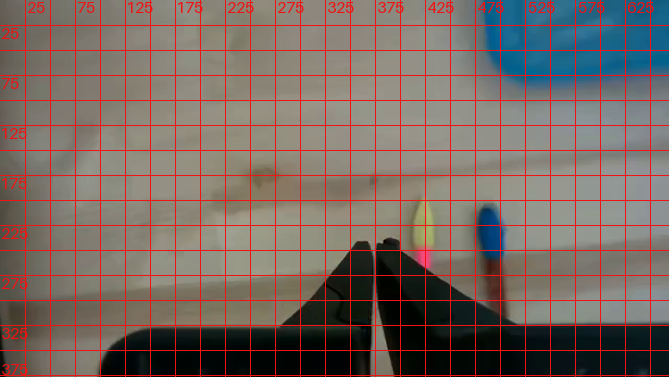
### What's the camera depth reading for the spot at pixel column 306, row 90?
~181 mm

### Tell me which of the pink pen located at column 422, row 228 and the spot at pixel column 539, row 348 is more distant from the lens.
The pink pen located at column 422, row 228

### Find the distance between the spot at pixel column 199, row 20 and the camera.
~183 mm

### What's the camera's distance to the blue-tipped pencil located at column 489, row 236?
~173 mm

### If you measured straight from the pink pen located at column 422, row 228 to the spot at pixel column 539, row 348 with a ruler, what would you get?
~145 mm

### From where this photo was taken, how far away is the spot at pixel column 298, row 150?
~182 mm

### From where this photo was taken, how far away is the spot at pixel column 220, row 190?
~186 mm

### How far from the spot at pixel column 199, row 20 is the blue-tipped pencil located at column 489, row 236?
~192 mm

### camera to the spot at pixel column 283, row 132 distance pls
~182 mm

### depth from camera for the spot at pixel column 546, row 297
~175 mm

